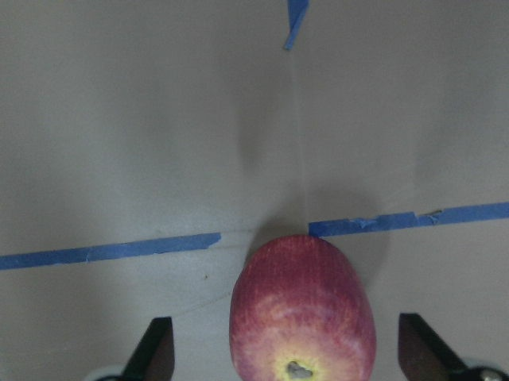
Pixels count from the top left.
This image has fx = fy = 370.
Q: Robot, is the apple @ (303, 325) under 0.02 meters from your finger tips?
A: Yes.
